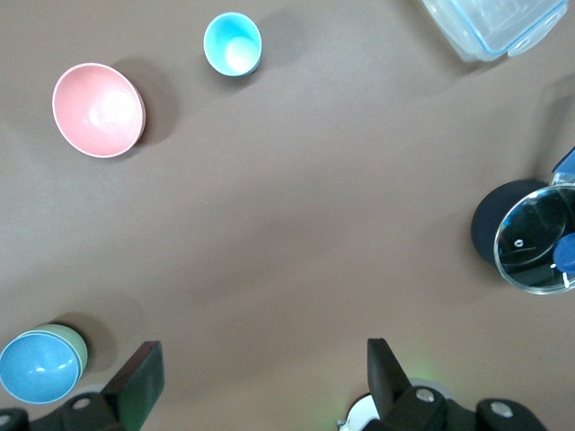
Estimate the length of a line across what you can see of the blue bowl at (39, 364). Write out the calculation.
Real size: about 13.1 cm
Opposite edges: (39, 333), (39, 403)
Apparent size = 403 - 333 = 70 px
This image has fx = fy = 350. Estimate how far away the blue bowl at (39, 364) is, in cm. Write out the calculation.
Distance from the camera = focal length * real size / apparent size = 350 * 13.1 / 70 = 65.5 cm
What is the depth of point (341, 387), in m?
0.686
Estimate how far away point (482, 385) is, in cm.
67.3
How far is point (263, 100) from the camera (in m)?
0.549
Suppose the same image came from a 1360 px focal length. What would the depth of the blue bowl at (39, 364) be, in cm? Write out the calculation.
Distance from the camera = focal length * real size / apparent size = 1360 * 13.1 / 70 = 254.5 cm
